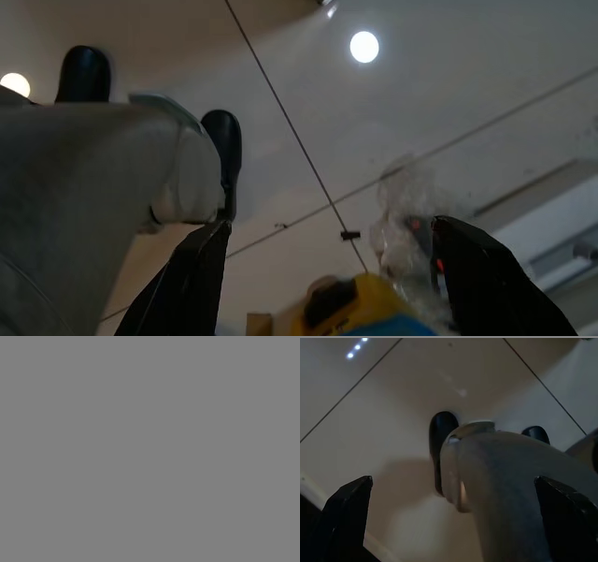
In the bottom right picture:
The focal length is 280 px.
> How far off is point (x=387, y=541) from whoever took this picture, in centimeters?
65.1cm
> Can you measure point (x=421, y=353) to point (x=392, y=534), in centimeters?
42.5cm
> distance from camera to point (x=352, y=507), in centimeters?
8.7cm
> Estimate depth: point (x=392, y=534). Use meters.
0.651m
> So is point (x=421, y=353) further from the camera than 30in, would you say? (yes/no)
No
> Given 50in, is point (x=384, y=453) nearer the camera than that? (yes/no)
Yes
